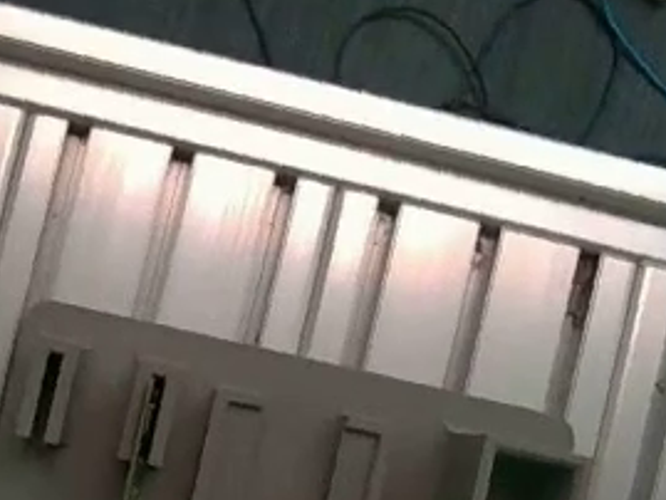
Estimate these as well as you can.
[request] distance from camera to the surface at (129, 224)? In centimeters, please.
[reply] 36.3 centimeters.
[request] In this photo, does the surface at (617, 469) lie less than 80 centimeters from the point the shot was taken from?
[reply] yes
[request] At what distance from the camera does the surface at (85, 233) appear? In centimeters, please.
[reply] Close to 36.0 centimeters.
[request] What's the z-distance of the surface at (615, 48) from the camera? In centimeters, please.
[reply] Somewhere near 133.4 centimeters.
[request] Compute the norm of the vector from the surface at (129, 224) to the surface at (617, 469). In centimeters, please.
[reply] Somewhere around 20.6 centimeters.
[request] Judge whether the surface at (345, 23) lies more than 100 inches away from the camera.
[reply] no
